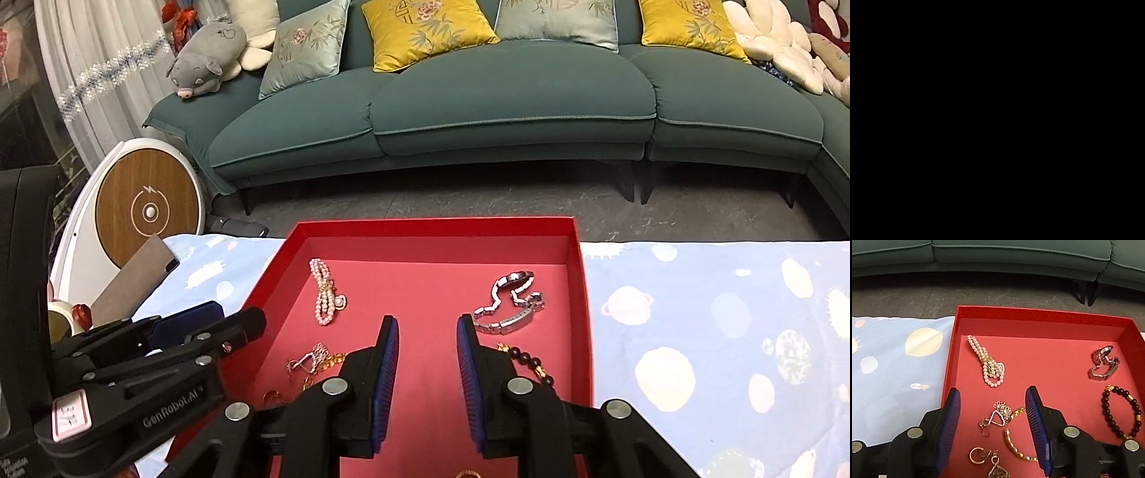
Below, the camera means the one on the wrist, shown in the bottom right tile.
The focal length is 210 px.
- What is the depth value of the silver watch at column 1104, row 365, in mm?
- 251mm.
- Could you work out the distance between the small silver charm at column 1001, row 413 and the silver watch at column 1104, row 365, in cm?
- 15.3cm.
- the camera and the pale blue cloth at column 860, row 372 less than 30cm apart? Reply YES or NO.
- YES.
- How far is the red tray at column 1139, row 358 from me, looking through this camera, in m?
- 0.229m.
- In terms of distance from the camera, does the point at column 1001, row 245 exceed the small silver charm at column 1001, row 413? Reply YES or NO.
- YES.
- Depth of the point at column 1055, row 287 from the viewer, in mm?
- 1015mm.
